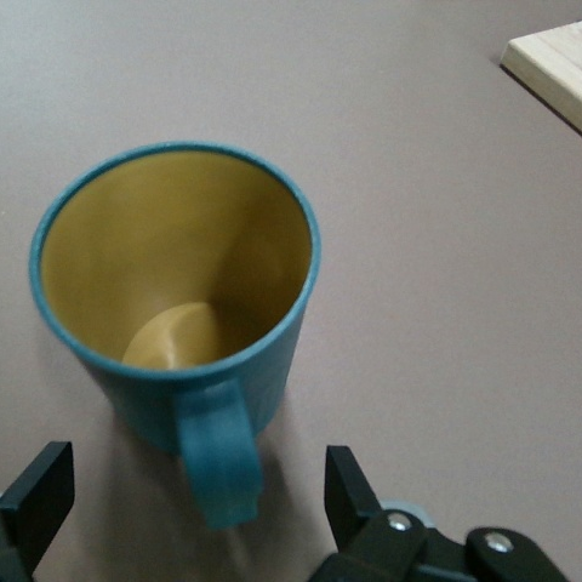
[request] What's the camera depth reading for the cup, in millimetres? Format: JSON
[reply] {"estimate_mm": 198}
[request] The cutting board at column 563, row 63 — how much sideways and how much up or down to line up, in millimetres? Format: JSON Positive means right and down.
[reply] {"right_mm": 234, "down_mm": -204}
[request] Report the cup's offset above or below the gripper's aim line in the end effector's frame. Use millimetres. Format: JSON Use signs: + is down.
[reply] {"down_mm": -74}
